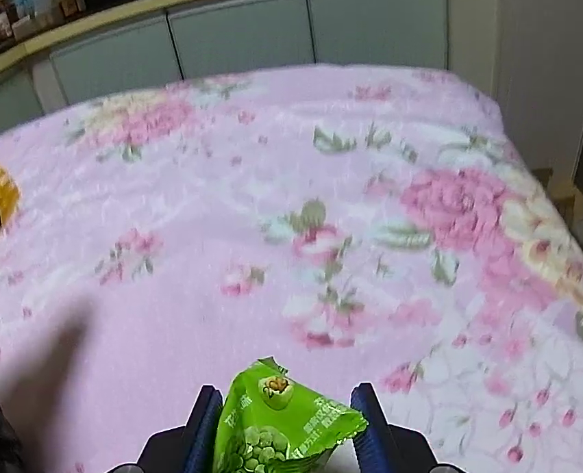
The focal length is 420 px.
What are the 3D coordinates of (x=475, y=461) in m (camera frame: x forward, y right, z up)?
(0.124, 0.067, -0.078)

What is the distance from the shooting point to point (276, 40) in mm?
1046

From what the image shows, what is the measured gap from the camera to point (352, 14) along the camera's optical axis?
3.306ft

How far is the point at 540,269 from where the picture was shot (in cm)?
18.8

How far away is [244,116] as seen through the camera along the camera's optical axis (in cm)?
36.8

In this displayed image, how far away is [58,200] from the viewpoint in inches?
12.56

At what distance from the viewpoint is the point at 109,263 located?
244mm

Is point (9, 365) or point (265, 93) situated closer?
point (9, 365)

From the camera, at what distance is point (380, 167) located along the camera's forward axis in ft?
0.912

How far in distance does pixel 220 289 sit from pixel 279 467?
130 mm

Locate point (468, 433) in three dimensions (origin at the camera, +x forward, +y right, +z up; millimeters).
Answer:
(133, 66, -71)

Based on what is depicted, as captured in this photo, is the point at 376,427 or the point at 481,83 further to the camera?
the point at 481,83

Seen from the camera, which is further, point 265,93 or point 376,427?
point 265,93

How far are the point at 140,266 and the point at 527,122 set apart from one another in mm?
1021

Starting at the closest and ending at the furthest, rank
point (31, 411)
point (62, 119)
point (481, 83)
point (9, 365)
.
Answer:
point (31, 411) → point (9, 365) → point (62, 119) → point (481, 83)

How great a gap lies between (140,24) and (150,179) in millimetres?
899

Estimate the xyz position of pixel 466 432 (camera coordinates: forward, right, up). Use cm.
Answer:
(13.3, 6.5, -7.0)

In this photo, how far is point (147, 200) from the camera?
0.292m

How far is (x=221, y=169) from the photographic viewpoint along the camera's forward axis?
307 millimetres

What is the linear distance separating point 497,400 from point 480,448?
2.2cm

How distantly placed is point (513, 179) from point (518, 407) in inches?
6.60

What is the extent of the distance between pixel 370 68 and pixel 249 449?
1.445ft

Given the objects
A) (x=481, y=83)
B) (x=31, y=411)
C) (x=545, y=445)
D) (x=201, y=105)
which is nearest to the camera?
(x=545, y=445)
